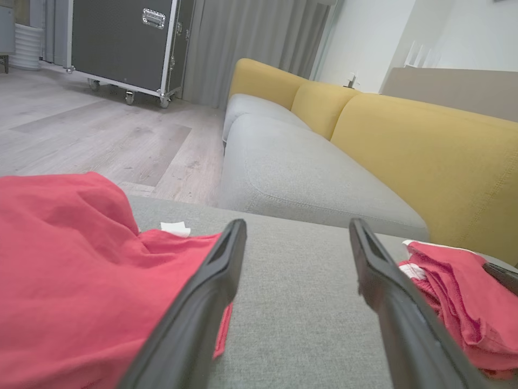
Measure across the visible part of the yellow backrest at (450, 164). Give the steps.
Real size ≈ 41.1 cm
Edge pixels: (430, 235), (465, 112)
Size in the image = √((465 − 430)² + (235 − 112)²) = 128 px
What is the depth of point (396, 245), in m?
0.45
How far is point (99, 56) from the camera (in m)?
1.95
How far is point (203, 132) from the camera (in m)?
2.08
